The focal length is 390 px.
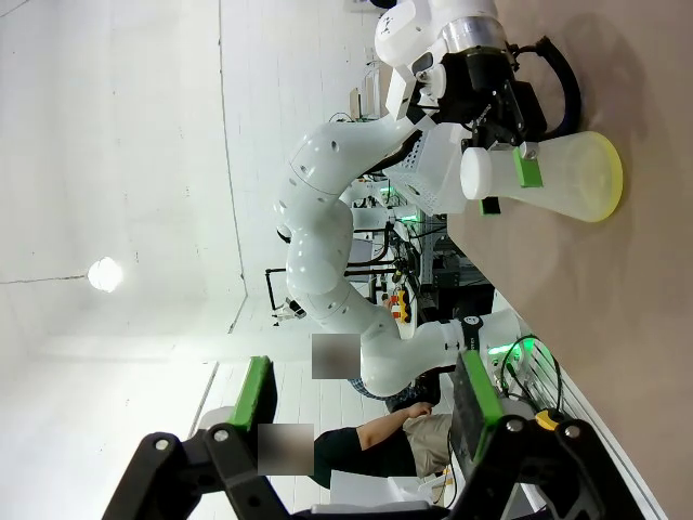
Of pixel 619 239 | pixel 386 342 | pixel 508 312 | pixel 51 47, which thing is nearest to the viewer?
pixel 619 239

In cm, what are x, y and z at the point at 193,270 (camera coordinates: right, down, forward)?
(-190.8, 6.7, 458.7)

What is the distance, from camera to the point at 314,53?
3.970 meters

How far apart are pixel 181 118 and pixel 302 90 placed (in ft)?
4.598

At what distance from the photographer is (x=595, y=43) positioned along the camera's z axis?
33.6 cm

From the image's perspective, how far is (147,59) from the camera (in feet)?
11.497

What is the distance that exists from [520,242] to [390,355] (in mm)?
360

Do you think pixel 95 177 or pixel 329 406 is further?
pixel 95 177

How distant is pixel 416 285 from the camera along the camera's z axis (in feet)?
7.152

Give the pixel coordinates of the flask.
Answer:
(563, 174)

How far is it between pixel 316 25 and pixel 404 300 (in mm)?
3374

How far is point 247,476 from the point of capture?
3.28 inches

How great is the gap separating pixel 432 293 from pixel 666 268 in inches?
79.00

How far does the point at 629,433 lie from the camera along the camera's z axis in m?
0.324

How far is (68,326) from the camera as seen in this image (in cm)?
376.7

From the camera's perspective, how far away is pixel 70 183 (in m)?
3.700

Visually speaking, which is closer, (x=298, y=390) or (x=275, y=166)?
(x=298, y=390)

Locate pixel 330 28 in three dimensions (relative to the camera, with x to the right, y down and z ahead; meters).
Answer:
(-0.198, -2.664, 3.890)
